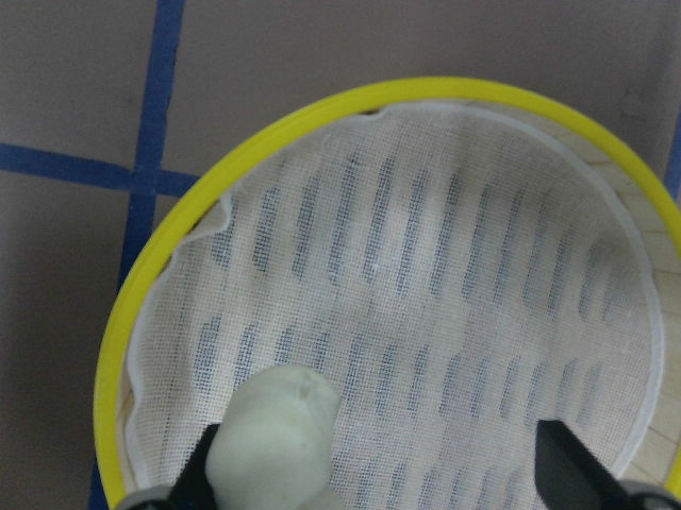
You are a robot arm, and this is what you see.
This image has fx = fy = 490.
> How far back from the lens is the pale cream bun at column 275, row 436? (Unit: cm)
12.2
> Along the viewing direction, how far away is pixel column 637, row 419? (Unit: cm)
22.2
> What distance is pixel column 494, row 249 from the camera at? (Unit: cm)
20.5
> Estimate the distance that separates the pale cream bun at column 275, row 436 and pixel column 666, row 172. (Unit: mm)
231
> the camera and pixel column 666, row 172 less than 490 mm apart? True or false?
True.
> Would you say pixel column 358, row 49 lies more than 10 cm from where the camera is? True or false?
True.
